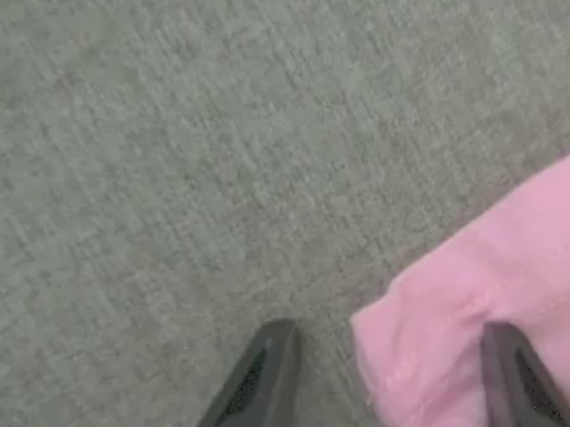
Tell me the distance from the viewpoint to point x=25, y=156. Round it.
It's roughly 10 cm from the lens.

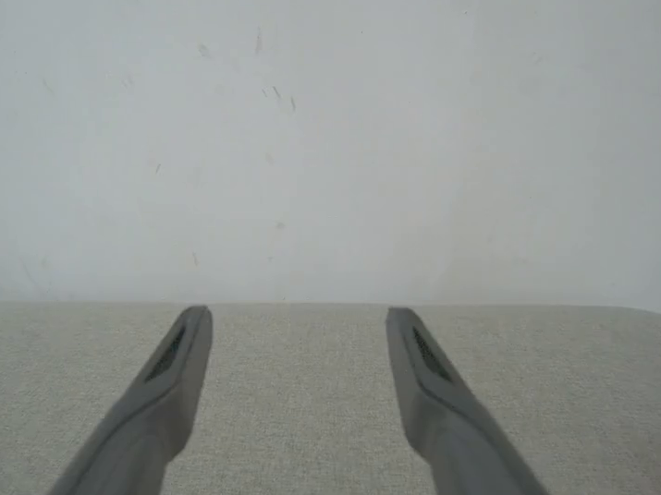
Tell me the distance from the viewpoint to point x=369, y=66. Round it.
It's roughly 51 cm from the lens.

